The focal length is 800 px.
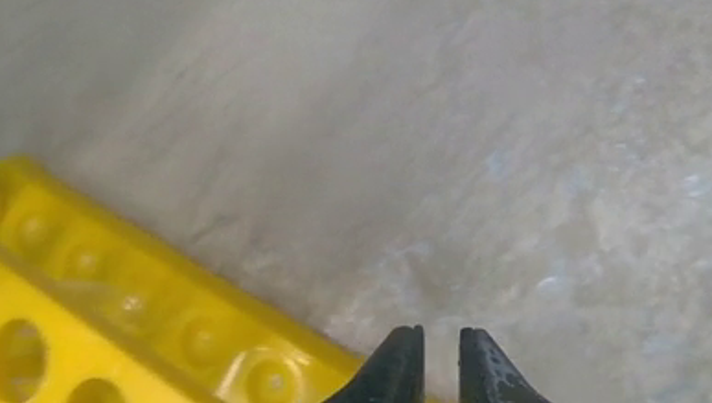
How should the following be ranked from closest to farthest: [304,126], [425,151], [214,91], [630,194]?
1. [630,194]
2. [425,151]
3. [304,126]
4. [214,91]

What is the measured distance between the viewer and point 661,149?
23.7cm

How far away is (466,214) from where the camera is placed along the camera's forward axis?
0.869 ft

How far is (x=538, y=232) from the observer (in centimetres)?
25.3

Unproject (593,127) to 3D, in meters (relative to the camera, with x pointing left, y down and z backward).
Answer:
(-0.076, -0.023, -0.248)

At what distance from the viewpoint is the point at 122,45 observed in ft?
1.13

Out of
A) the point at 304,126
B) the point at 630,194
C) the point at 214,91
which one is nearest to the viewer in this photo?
the point at 630,194

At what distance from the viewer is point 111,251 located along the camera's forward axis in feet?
1.01

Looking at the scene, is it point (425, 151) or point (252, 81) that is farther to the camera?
point (252, 81)

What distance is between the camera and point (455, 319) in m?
0.26

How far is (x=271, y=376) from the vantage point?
0.873 feet

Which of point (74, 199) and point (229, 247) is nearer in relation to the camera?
point (229, 247)

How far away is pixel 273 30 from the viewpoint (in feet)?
1.01

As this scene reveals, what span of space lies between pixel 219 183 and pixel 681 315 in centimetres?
17.4

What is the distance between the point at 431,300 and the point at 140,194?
0.13 m

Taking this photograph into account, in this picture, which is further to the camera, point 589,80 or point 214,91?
point 214,91

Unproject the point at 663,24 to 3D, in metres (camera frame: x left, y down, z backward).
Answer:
(-0.097, -0.056, -0.240)

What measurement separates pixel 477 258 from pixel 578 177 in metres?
0.04

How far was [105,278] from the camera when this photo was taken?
0.30m

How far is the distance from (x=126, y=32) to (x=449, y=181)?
0.16 metres

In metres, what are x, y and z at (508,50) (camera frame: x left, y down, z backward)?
(-0.052, -0.051, -0.264)

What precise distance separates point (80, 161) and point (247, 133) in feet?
0.27

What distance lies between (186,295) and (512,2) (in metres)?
0.15
